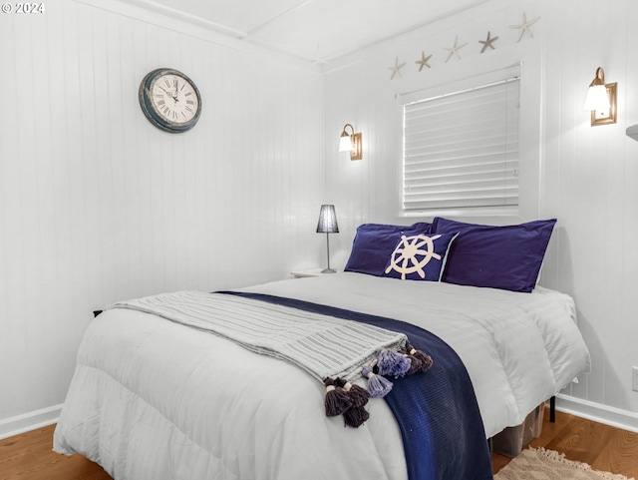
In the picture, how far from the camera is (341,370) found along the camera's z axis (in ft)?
3.88

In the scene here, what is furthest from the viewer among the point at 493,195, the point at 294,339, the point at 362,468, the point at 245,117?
the point at 245,117

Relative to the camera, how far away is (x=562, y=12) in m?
2.53

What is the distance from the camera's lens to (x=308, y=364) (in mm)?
1188

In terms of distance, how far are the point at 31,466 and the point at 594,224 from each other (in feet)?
10.2

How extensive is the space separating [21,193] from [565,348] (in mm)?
2957

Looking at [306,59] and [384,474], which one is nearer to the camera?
[384,474]

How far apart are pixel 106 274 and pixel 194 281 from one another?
2.05 ft

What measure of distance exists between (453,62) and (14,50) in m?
2.69

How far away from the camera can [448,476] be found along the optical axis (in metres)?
1.25

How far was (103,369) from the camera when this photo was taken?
5.97ft

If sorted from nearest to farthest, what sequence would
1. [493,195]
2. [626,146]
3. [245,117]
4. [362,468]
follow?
[362,468] < [626,146] < [493,195] < [245,117]

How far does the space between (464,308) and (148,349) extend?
1283 millimetres

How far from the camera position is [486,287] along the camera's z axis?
7.79 feet

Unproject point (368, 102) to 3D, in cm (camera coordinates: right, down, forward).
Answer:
(41, -115, 366)

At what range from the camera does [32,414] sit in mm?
2480

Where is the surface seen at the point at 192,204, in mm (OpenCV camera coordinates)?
(-913, -260, 3182)

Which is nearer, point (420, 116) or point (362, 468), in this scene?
point (362, 468)

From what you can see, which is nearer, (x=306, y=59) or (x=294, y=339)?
(x=294, y=339)

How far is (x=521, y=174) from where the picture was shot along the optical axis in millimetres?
2736

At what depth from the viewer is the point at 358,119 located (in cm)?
375

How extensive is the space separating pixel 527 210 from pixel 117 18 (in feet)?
9.34

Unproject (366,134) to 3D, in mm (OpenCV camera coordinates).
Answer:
(398, -889, 3697)
